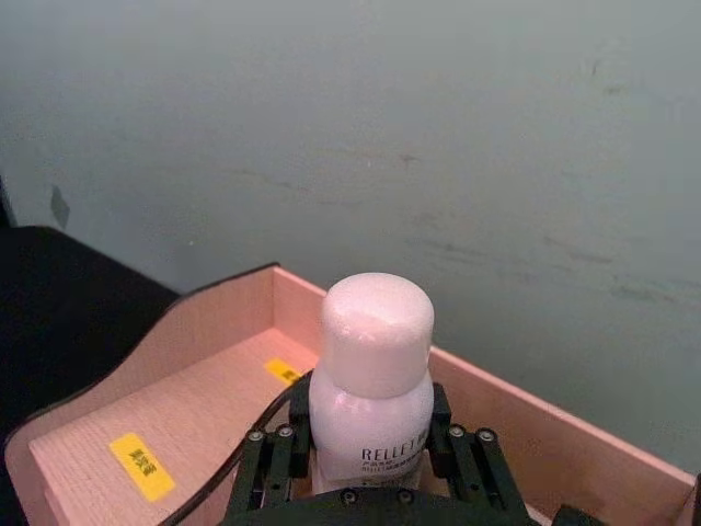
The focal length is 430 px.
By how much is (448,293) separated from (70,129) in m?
0.572

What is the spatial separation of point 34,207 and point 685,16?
2.983ft

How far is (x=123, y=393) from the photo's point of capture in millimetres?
268

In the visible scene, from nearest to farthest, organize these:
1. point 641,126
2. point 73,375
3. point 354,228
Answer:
point 641,126 → point 354,228 → point 73,375

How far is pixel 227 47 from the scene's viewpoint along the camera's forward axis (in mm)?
382

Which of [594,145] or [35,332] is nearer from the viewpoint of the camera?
[594,145]

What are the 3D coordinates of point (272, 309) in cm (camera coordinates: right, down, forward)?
(-6.0, 3.7, 34.3)

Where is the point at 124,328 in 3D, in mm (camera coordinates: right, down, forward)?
(-252, 73, 483)

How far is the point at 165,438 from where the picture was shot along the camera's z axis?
0.242 m

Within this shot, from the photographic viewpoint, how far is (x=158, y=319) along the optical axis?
0.273 meters

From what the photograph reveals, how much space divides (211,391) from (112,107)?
1.355 ft

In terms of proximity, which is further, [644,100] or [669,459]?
[669,459]

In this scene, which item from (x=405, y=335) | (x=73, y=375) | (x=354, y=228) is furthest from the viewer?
(x=73, y=375)

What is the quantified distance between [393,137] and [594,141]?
131mm

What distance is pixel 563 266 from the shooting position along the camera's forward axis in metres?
0.276

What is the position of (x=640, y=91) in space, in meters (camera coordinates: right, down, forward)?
(0.154, -0.091, 0.225)

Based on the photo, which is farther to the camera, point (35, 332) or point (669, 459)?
point (35, 332)

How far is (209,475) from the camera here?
22.3 centimetres

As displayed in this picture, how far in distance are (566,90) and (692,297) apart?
13.7 centimetres

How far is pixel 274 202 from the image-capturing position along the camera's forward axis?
1.342ft

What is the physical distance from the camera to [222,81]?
0.398m

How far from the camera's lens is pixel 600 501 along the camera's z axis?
0.656ft

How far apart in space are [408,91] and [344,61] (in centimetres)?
5.8
